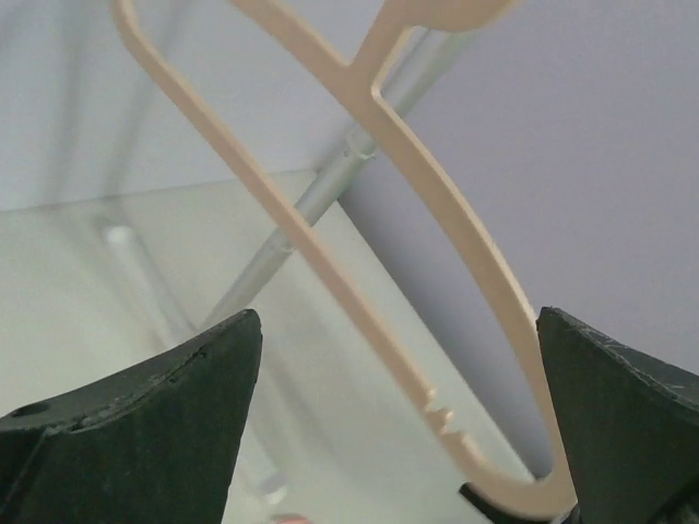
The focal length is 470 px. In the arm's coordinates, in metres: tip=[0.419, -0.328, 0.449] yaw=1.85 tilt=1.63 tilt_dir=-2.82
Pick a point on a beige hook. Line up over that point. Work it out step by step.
Beige hook: at (359, 84)
Spot straight below the gripper: below the image
Offset right in the image ≈ -0.027 m
Offset up in the image ≈ 0.121 m
Image right, in the arm's axes = (cos(yaw), sin(yaw)) = (cos(1.85), sin(1.85)) = (-0.276, 0.961)
Image up, in the arm's axes = (-sin(yaw), cos(yaw)) = (-0.961, -0.276)
Move = offset right * image right + offset up * image up = -0.027 * (-0.276, 0.961) + 0.121 * (-0.961, -0.276) = (-0.109, -0.059) m
Target = tip + move = (0.419, -0.328) + (-0.109, -0.059) = (0.310, -0.387) m
Distance to move = sqrt((-0.109)^2 + (-0.059)^2) = 0.124 m
Lined up to begin with (within 0.02 m)? 0.124 >= 0.02, so no
